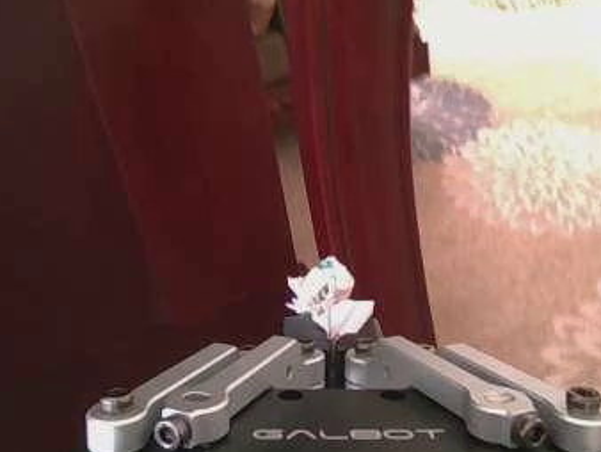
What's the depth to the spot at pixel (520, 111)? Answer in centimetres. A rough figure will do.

It's roughly 132 centimetres from the lens.

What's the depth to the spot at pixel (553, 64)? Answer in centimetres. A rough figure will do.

It's roughly 145 centimetres from the lens.

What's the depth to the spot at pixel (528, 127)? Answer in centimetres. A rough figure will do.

It's roughly 127 centimetres from the lens.

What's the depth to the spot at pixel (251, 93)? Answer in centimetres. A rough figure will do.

It's roughly 78 centimetres from the lens.

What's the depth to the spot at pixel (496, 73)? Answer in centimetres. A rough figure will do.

It's roughly 146 centimetres from the lens.

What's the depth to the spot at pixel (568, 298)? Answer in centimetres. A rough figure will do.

It's roughly 92 centimetres from the lens.

